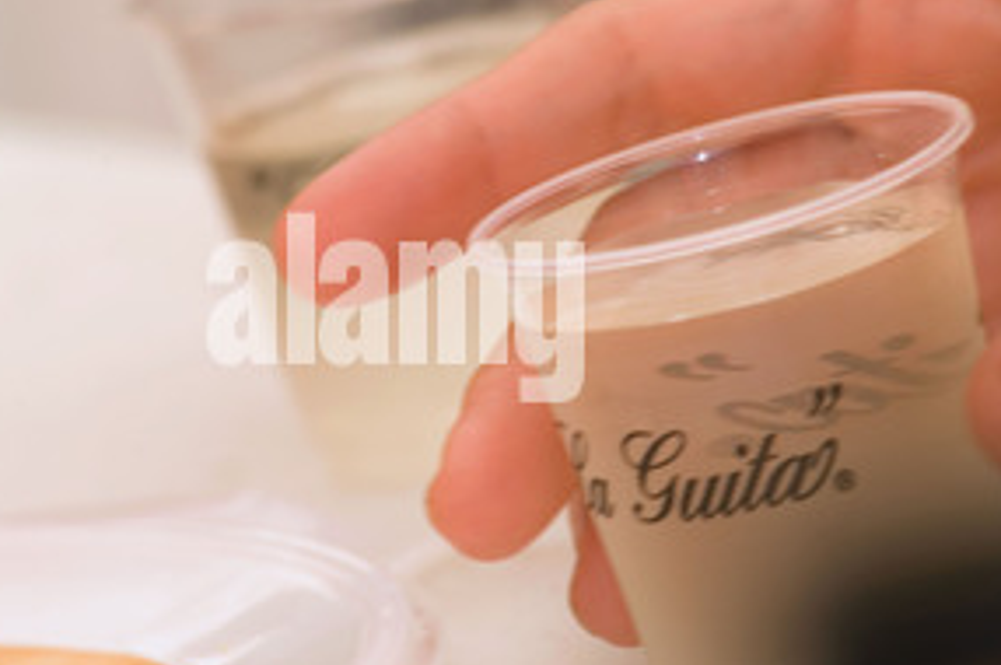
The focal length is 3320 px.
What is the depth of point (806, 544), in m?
0.385
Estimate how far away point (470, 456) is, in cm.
41.7
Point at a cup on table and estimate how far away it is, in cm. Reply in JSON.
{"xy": [764, 379], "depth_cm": 37.7}
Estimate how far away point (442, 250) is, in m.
0.443
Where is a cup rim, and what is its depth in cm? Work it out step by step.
Pixel: (694, 148)
Endpoints: (467, 250), (971, 117)
Apparent span = sqrt((971 - 467)**2 + (250 - 117)**2) = 521 px
Real span ~ 6.2 cm
Depth = focal length * real span / apparent span = 3320 * 6.2 / 521 = 39.5 cm
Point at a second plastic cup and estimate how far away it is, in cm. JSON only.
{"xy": [355, 71], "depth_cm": 51.1}
